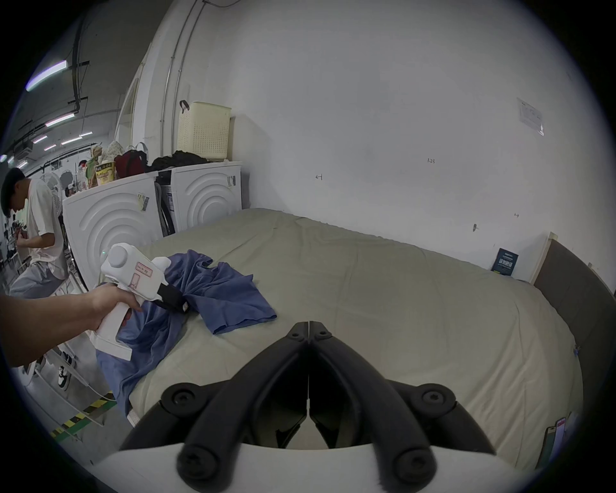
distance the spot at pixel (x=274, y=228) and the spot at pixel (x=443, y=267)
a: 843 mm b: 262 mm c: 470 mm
a

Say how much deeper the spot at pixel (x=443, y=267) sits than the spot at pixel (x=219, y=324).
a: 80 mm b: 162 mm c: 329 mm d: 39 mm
c

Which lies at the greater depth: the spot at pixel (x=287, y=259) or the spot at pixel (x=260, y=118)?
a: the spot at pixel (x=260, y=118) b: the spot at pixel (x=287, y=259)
a

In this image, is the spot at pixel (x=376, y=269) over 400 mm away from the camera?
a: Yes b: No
a

